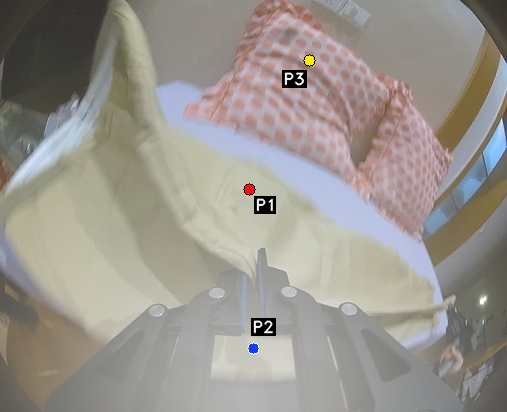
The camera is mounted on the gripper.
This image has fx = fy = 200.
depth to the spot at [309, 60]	37.5 centimetres
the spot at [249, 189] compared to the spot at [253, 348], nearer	The spot at [253, 348]
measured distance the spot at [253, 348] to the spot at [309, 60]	56.2 centimetres
